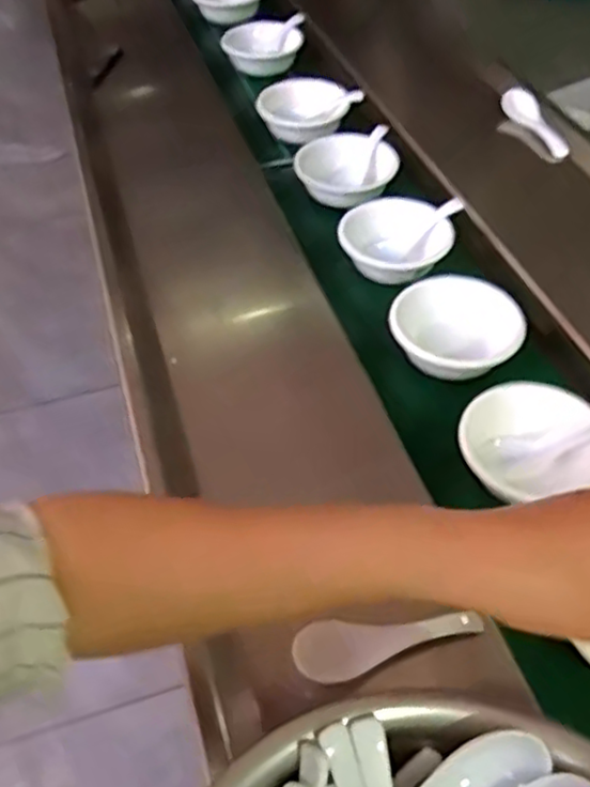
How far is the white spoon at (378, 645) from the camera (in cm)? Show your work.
Edge pixels: (292, 642), (483, 631)
Physical size across the line of sight ≈ 11.6 cm
Size in the image = sqrt((483 - 292)^2 + (642 - 631)^2) = 191 px
Focal length ≈ 720 px
Depth = focal length * physical size / size in the image = 720 * 11.6 / 191 = 43.7 cm
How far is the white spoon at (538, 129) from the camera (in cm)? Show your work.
Edge pixels: (507, 90), (557, 162)
Physical size across the line of sight ≈ 10.6 cm
Size in the image = sqrt((557 - 507)^2 + (162 - 90)^2) = 88 px
Depth = focal length * physical size / size in the image = 720 * 10.6 / 88 = 86.7 cm
